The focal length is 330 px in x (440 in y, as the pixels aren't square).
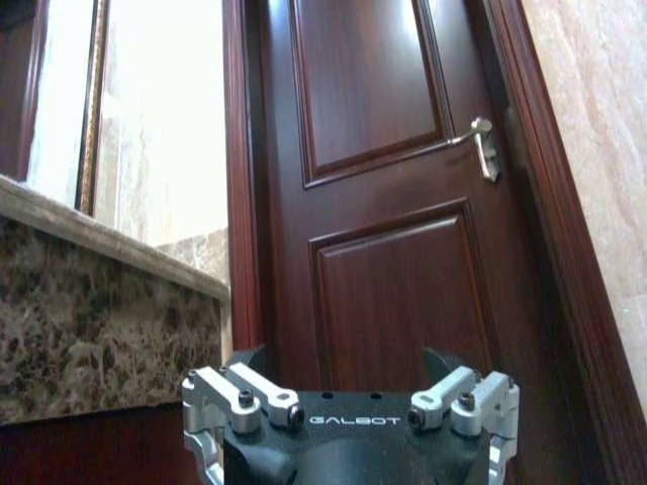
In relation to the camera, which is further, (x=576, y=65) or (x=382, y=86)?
(x=382, y=86)

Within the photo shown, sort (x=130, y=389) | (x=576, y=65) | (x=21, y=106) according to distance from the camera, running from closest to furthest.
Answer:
(x=130, y=389)
(x=576, y=65)
(x=21, y=106)

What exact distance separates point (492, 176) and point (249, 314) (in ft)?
2.280

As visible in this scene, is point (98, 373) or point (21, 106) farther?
point (21, 106)

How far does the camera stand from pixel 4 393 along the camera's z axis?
0.381 m

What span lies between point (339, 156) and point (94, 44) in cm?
80.9

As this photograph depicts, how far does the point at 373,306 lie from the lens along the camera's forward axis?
88.8 centimetres

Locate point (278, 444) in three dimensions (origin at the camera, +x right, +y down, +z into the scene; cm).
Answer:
(-1.9, 5.7, 12.6)

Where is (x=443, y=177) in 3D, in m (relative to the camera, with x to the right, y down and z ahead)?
(0.323, -0.144, 0.918)

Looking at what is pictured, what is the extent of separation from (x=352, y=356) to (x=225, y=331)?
33.3 centimetres

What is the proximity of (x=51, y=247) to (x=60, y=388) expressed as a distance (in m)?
0.146

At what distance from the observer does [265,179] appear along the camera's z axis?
1007 mm

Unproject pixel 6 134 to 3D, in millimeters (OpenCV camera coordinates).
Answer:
(-1313, -340, 1340)

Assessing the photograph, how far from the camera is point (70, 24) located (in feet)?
4.100

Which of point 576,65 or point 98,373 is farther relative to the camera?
point 576,65

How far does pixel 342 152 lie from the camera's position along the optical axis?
1.009 metres

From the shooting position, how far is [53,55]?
1238mm

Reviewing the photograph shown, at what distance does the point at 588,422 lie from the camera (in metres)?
0.655

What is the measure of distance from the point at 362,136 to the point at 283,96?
299mm

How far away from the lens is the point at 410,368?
0.833m

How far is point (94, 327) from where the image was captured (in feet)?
1.639

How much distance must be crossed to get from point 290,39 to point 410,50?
1.363 ft

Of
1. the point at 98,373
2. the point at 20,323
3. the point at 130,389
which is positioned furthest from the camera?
the point at 130,389
